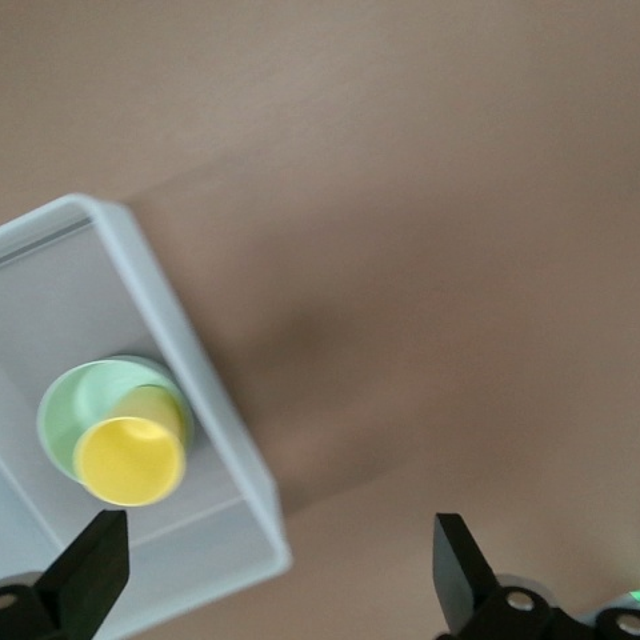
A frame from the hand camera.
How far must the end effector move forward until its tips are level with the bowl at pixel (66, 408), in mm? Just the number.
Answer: 278
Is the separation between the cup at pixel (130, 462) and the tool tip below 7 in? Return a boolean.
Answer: false
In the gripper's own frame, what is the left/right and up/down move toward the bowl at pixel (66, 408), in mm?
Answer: 207 left and 34 down
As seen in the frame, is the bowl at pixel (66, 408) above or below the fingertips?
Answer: above
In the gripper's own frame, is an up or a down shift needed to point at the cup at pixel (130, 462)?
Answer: down
